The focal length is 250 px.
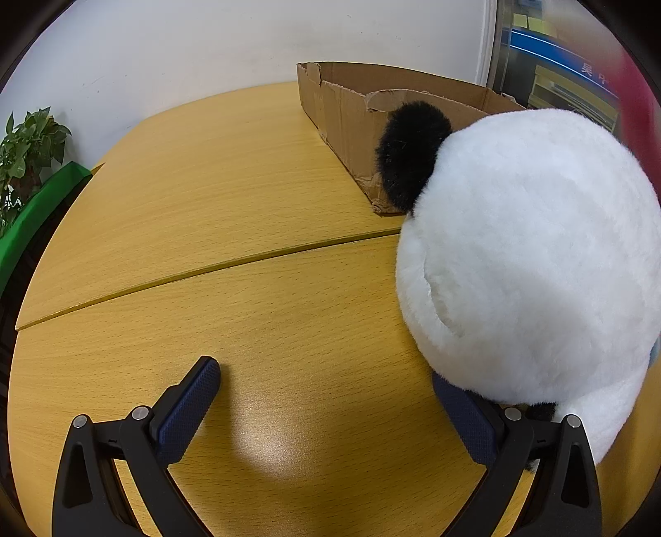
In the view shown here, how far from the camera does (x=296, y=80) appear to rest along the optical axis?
651 millimetres

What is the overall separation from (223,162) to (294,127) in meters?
0.12

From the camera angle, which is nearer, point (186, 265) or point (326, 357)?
point (326, 357)

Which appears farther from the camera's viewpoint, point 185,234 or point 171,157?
point 171,157

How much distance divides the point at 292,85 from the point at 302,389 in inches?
30.08

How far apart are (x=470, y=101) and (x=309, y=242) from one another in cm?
57.3

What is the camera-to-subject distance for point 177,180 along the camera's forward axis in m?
0.23

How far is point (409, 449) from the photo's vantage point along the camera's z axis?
9.3 centimetres

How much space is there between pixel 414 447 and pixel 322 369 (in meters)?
0.06

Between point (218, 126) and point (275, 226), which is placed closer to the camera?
point (275, 226)

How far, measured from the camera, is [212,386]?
0.10 metres

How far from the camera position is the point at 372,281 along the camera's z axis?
15.0 centimetres

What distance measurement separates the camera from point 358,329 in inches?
5.18

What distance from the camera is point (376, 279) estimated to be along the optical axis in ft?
0.49

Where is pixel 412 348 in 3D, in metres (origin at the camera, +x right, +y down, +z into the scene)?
(0.044, 0.033, 0.124)

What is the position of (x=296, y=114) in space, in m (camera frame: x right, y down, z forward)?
(-0.054, -0.284, 0.357)

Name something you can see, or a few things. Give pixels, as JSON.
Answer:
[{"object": "black ear", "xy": [411, 153]}, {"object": "big white plush panda", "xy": [533, 256]}, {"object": "cardboard box", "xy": [343, 112]}]

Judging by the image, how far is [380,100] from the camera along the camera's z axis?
117 mm
